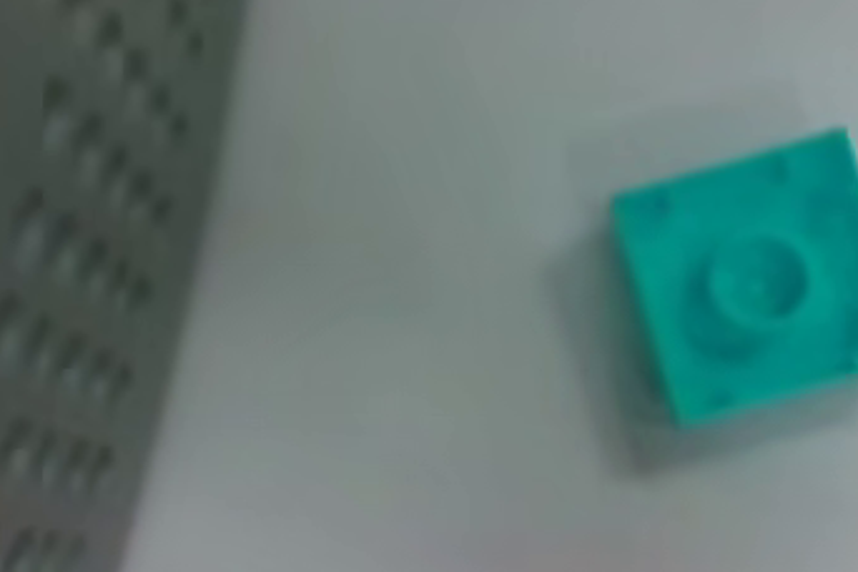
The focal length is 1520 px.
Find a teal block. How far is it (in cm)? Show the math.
Pixel: (756, 259)
Edge pixels: (729, 163), (798, 391)
Apparent size = √((798 - 729)² + (391 - 163)²) = 238 px
Real size ≈ 3.1 cm
Distance from the camera = focal length · real size / apparent size = 1520 · 3.1 / 238 = 19.8 cm
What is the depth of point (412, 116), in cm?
21.4
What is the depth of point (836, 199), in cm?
19.9
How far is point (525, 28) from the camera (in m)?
0.215
